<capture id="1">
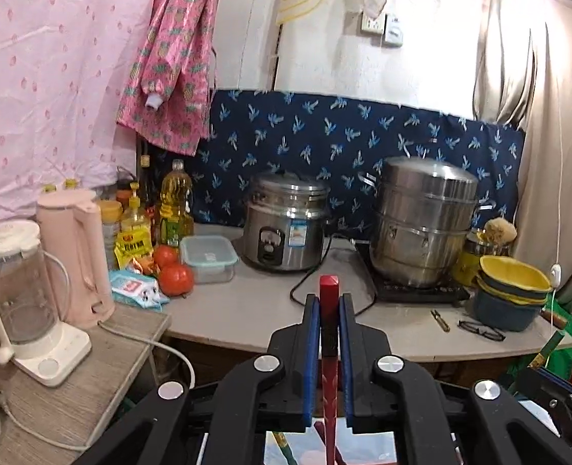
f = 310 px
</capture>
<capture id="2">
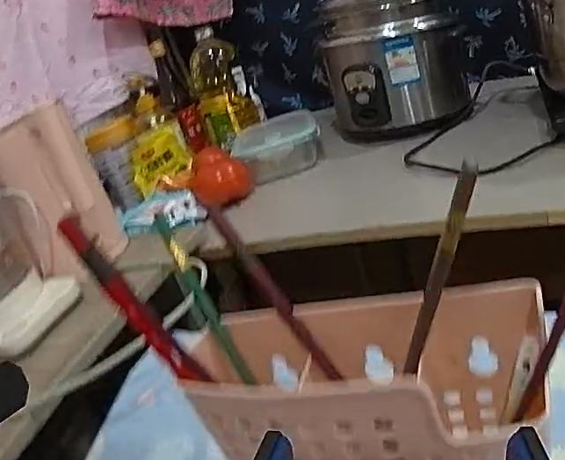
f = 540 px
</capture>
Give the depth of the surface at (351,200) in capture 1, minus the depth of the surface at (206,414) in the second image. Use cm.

84.4 centimeters

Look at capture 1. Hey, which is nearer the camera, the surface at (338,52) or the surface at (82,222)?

the surface at (82,222)

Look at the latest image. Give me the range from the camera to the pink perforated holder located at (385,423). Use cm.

~23.0 centimeters

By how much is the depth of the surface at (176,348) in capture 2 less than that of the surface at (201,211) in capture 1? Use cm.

93.4 centimeters

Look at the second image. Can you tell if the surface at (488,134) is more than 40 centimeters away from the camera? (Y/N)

Y

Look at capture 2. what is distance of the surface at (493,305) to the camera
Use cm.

~25.4 centimeters

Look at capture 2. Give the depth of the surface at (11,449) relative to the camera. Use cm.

~44.2 centimeters

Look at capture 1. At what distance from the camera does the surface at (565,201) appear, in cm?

~81.8 centimeters

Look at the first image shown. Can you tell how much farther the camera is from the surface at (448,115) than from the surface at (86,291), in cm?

~46.5 centimeters

